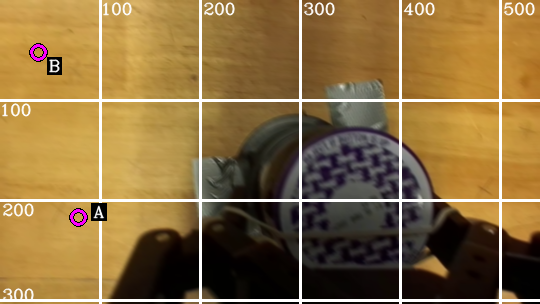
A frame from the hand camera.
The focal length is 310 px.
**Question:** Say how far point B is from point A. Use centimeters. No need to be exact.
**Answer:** 13

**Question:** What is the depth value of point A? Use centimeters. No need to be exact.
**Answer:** 24

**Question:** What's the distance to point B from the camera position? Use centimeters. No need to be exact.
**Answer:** 24

